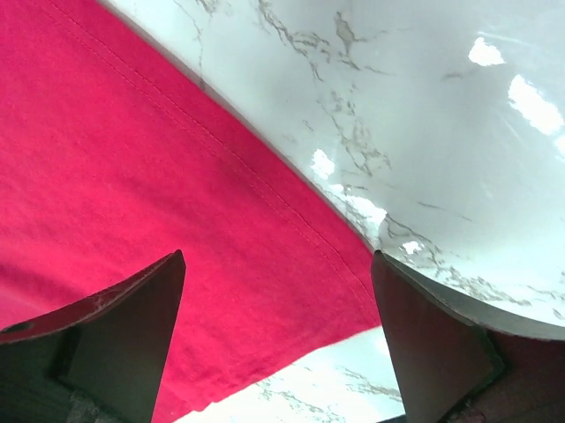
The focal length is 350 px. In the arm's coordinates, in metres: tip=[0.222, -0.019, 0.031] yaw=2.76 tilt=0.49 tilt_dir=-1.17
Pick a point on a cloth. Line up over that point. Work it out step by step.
Cloth: pixel (126, 169)
Where the gripper would land: (293, 232)
Gap right in the image ≈ -0.093 m
Gap up in the image ≈ 0.021 m
Image right, in the arm's axes = (cos(yaw), sin(yaw)) = (cos(2.76), sin(2.76)) = (-0.928, 0.372)
Image up, in the arm's axes = (-sin(yaw), cos(yaw)) = (-0.372, -0.928)
Move = gap right × image right + gap up × image up = -0.093 × (-0.928, 0.372) + 0.021 × (-0.372, -0.928) = (0.078, -0.054) m
Target = tip + move = (0.222, -0.019) + (0.078, -0.054) = (0.300, -0.073) m
Length of the move = √(0.078² + (-0.054)²) = 0.095 m
Lined up before the move (within 0.02 m)? 0.095 ≥ 0.02, so no
